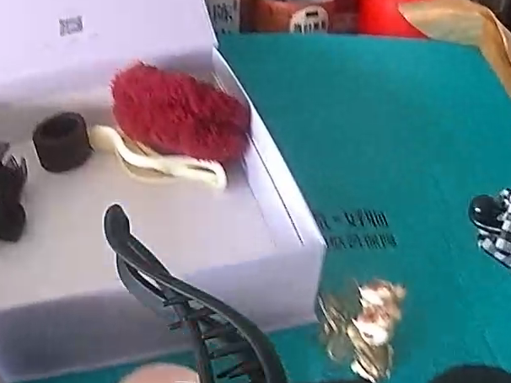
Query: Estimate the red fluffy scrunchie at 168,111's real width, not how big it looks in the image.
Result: roughly 5.2 centimetres
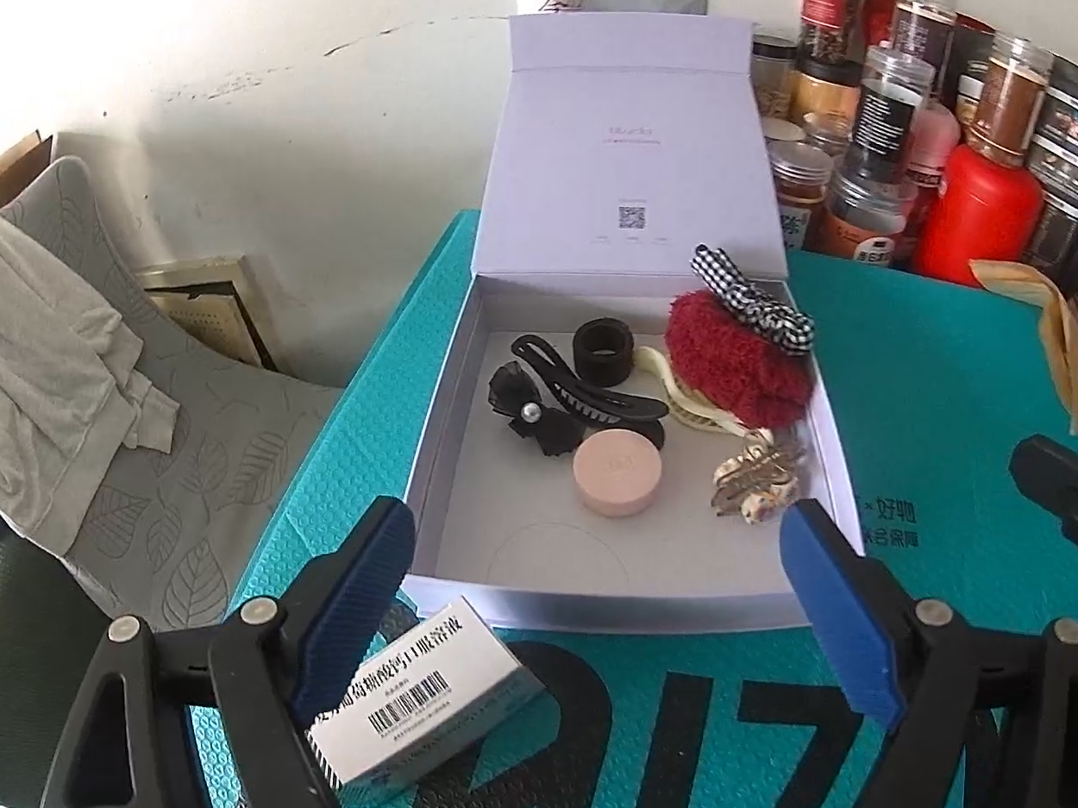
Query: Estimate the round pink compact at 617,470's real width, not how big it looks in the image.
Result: roughly 5.0 centimetres
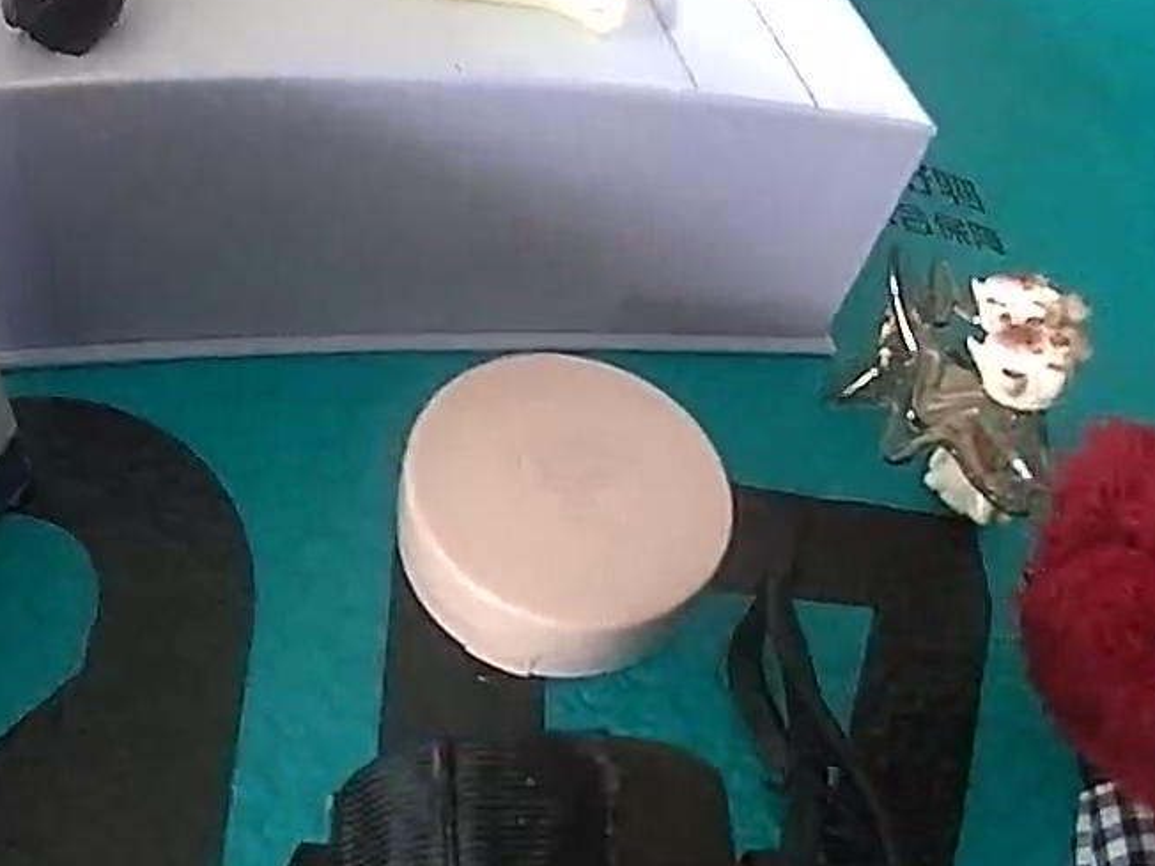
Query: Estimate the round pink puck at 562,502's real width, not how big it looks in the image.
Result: roughly 5.0 centimetres
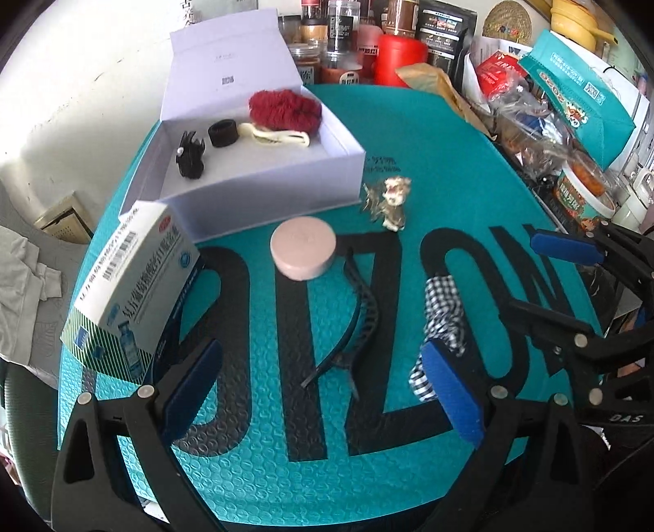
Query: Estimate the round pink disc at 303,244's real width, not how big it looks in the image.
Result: roughly 4.9 centimetres
